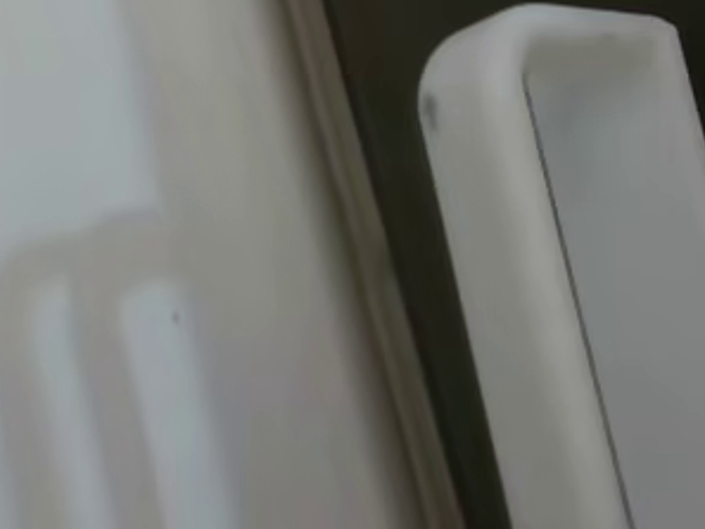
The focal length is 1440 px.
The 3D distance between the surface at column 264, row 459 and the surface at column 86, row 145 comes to 5.3 centimeters.
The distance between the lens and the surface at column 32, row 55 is 20.5 centimeters.
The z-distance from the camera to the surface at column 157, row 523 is 20.1 centimeters.
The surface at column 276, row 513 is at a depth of 21.4 centimeters.
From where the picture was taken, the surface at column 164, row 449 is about 20.4 centimeters away.
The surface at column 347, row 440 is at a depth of 22.5 centimeters.
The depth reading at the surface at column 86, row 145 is 20.7 centimeters.
